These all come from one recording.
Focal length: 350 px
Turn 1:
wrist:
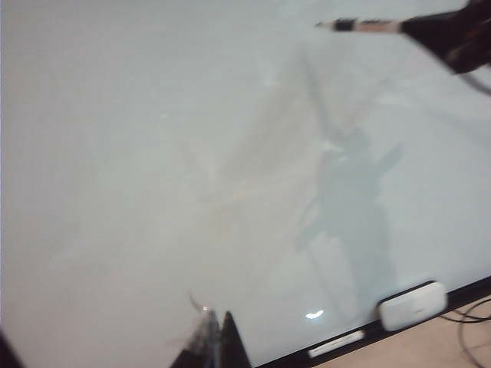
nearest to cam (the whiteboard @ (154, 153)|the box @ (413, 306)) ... The whiteboard
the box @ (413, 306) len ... 14 cm
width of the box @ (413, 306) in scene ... 7 cm
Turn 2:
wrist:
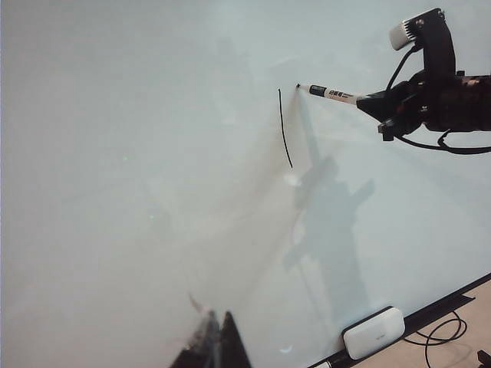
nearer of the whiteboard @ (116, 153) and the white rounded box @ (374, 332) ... The whiteboard
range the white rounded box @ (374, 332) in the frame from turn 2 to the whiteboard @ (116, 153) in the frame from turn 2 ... 57 cm
